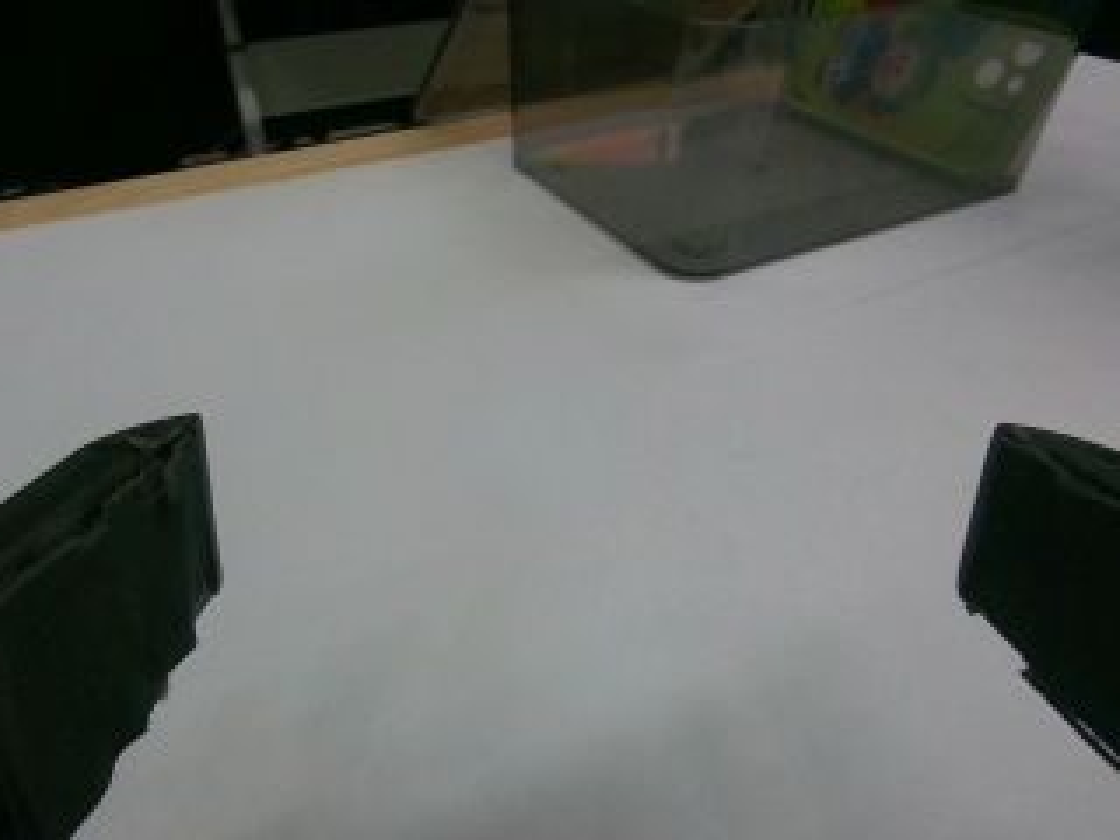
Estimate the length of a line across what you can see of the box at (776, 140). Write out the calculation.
Actual size ≈ 25.2 cm
Edges: (516, 140), (1034, 140)
Size in the image = 1034 − 516 = 518 px
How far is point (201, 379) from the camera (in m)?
0.268
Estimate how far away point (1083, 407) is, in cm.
25.3
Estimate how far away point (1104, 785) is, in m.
0.157
